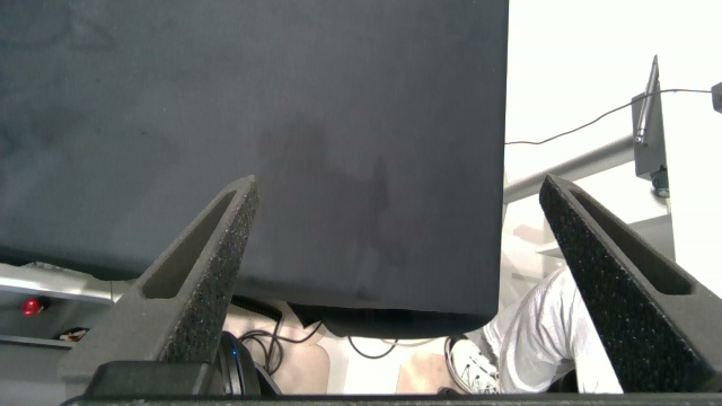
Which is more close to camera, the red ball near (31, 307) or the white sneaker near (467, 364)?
The red ball
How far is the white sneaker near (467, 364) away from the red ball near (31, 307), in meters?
1.009 m
